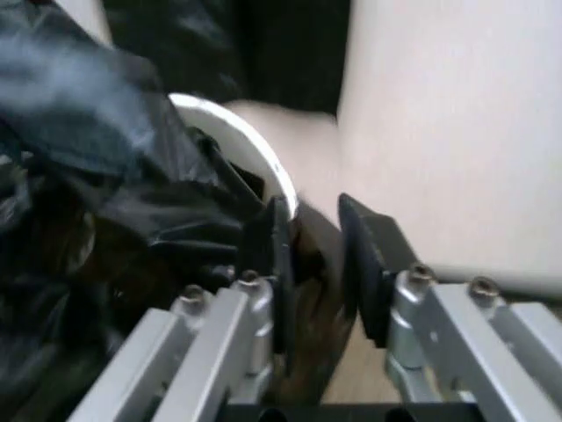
[INFO] range the point at x=363, y=121 to the point at x=414, y=84 (inches): 3.2
[INFO] camera range to the point at x=414, y=84 (inches): 16.1
[INFO] distance camera to the point at x=555, y=209 (inches): 18.6
[INFO] farthest of the point at x=449, y=31 and the point at x=489, y=140: point at x=489, y=140
